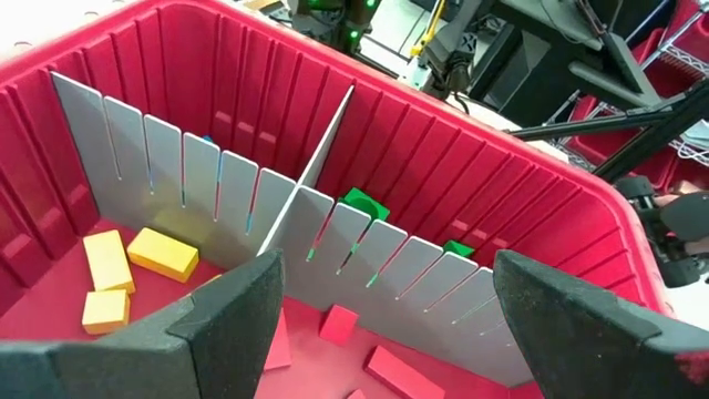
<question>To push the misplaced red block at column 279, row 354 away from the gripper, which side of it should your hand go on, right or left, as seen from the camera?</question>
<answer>right</answer>
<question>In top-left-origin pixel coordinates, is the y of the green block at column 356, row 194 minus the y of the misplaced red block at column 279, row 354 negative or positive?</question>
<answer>negative</answer>
